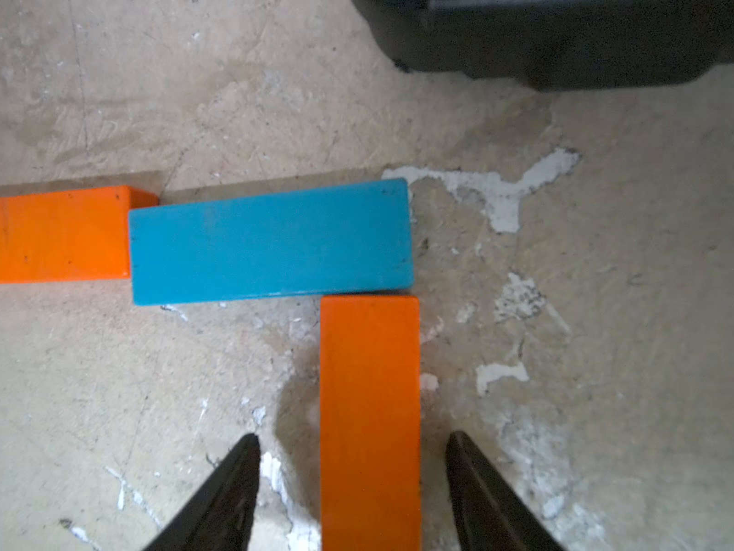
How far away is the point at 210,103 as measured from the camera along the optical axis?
111mm

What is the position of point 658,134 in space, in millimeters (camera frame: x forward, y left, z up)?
(96, -86, 39)

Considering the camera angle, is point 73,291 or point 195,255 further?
point 73,291

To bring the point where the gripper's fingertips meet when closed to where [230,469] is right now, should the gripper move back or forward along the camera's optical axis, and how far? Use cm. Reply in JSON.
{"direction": "back", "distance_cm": 1.8}

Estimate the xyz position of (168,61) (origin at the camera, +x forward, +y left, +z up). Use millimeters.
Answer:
(113, 75, 75)

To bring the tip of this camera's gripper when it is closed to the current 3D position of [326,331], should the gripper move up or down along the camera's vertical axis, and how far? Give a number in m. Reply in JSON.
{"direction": "up", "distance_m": 0.035}

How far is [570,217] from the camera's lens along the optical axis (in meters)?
0.098

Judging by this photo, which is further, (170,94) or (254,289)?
(170,94)

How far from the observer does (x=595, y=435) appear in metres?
0.096

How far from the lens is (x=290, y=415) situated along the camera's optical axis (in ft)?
0.346

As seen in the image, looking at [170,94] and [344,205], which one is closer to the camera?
[344,205]

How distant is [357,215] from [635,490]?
0.362 ft

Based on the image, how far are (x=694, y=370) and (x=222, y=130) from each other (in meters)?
0.165

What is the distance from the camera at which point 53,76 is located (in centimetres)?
11.8

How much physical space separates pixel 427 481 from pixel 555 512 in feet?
0.125

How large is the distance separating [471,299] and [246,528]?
0.294ft

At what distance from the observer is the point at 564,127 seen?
0.098 m

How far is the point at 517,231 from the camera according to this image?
0.099 m

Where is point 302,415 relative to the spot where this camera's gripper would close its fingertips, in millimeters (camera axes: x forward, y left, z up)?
(10, 18, 6)

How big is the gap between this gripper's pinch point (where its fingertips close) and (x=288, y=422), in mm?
25

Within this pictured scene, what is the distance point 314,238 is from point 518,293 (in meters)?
0.065

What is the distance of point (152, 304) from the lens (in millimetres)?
96

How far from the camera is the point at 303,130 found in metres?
0.107

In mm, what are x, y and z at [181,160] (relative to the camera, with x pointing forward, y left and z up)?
(111, 69, 40)
